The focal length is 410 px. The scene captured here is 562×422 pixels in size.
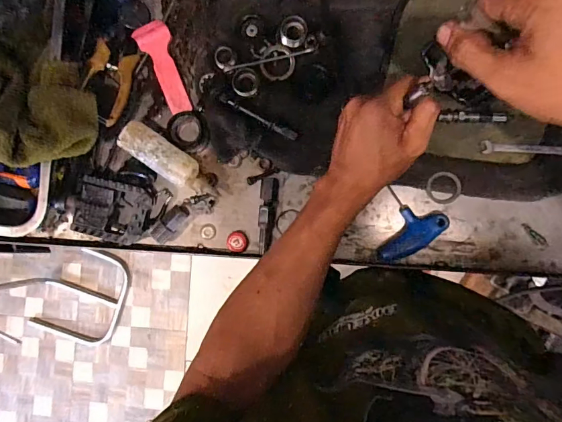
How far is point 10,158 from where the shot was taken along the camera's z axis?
1.326 ft

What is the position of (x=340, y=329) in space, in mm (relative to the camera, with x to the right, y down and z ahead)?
(57, 115, 409)

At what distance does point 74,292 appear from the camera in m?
1.465

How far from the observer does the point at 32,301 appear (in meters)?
1.485

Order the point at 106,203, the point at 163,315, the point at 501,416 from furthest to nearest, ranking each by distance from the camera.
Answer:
the point at 163,315 → the point at 106,203 → the point at 501,416

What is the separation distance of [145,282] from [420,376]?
1.286m

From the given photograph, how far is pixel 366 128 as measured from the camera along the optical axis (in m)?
0.366

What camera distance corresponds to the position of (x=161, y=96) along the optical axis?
20.76 inches

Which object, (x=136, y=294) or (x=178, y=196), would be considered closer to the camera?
(x=178, y=196)

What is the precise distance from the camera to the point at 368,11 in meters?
0.494

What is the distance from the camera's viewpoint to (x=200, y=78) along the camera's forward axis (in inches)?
20.49

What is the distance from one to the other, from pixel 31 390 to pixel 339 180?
162.8 centimetres

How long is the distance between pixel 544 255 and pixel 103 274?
4.458 ft

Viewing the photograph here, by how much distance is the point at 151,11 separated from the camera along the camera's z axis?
0.517 metres

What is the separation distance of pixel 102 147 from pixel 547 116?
48.0 centimetres

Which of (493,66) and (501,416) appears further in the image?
(493,66)

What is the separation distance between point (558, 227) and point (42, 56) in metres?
0.622

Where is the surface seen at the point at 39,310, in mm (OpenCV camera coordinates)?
(-885, 360, 1477)

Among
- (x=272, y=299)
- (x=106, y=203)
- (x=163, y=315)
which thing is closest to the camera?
(x=272, y=299)

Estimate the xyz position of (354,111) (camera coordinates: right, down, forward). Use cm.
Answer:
(6.8, -9.3, 37.3)

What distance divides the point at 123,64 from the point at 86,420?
4.534ft

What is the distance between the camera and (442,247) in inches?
19.61

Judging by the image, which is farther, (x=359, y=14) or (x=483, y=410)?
(x=359, y=14)
